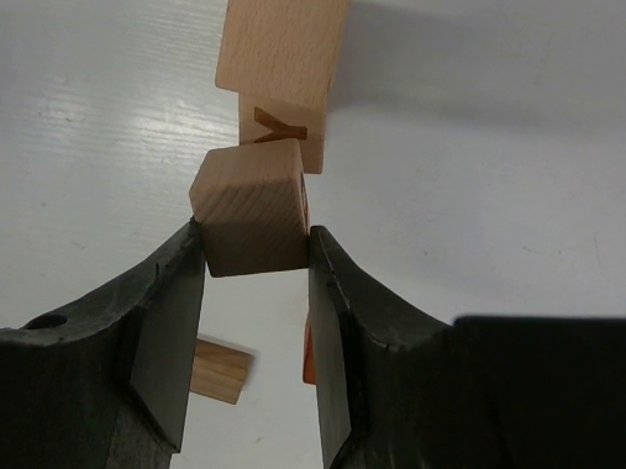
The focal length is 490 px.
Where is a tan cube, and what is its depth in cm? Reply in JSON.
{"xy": [252, 205], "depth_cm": 13.3}
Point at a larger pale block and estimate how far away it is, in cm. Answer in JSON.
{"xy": [283, 36], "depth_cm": 12.6}
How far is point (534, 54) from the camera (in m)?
0.219
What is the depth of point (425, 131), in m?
0.238
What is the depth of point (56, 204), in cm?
27.3
